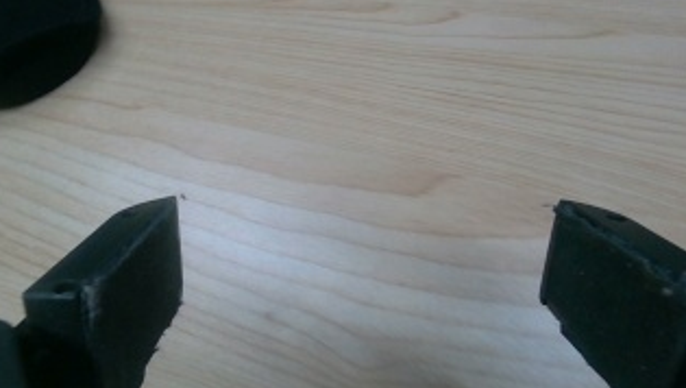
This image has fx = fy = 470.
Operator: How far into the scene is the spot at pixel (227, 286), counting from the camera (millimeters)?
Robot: 152 millimeters
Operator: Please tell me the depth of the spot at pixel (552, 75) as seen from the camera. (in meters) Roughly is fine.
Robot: 0.20 meters
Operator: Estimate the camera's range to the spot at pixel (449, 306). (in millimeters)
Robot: 145 millimeters
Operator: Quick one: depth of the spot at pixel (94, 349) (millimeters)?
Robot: 64 millimeters
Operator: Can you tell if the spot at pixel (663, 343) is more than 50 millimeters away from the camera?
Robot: yes
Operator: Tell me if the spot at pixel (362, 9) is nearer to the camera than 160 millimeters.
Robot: no
